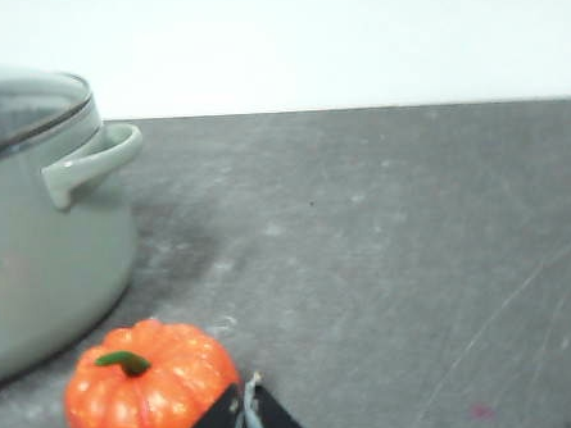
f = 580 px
Find the depth of the short green stem.
(A) 127 mm
(B) 259 mm
Answer: B
Sighting down the gripper, is the short green stem within 35 mm of that line?
(A) Yes
(B) No
Answer: B
